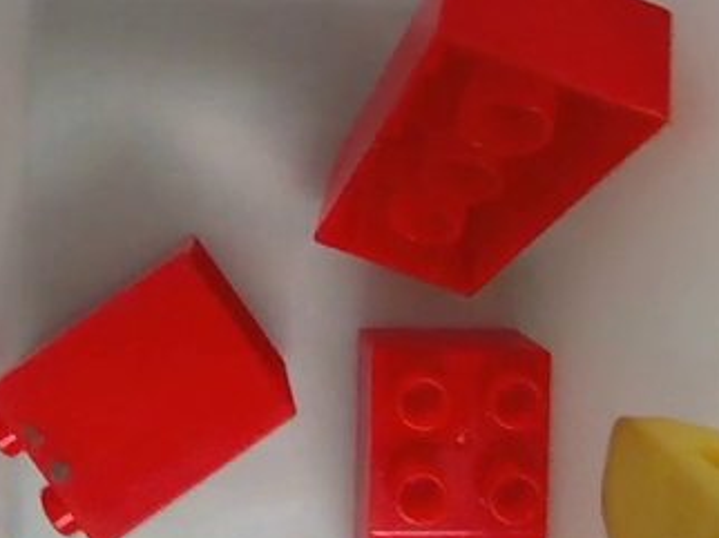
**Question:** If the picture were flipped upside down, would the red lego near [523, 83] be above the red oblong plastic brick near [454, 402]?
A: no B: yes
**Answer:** A: no

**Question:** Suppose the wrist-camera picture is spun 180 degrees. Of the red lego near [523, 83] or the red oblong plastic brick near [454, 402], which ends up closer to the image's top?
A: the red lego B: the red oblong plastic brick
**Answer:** B: the red oblong plastic brick

